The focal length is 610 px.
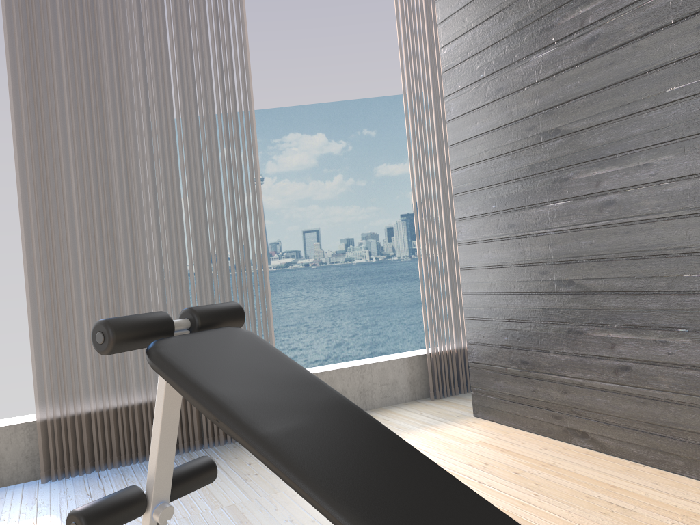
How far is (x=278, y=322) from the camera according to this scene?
107 ft

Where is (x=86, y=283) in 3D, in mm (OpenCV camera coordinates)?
(-1194, 94, 2746)

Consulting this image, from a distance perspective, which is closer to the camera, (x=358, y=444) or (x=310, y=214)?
(x=358, y=444)

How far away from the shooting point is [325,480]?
1.14 m

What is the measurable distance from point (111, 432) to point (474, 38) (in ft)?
8.17

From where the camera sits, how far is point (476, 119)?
9.52 ft

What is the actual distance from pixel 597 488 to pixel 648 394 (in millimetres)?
397

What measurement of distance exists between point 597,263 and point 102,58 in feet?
7.79

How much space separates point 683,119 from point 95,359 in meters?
2.54

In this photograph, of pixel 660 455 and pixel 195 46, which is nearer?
pixel 660 455

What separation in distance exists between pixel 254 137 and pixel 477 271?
133 cm

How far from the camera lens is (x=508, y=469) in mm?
2296

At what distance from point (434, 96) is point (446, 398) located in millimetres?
1803

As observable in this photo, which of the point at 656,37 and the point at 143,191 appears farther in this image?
the point at 143,191

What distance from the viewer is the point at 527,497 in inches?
79.2

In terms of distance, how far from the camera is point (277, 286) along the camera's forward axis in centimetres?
3262

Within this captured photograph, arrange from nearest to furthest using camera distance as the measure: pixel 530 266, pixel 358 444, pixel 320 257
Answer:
pixel 358 444 < pixel 530 266 < pixel 320 257

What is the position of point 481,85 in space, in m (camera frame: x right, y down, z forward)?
(0.62, -0.83, 2.85)

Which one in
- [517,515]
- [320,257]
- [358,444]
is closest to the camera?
[358,444]

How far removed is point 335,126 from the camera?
32.5m

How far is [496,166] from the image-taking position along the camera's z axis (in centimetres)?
280

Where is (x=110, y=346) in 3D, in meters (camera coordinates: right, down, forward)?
(-0.53, 0.19, 1.34)

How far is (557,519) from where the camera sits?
1.83 meters
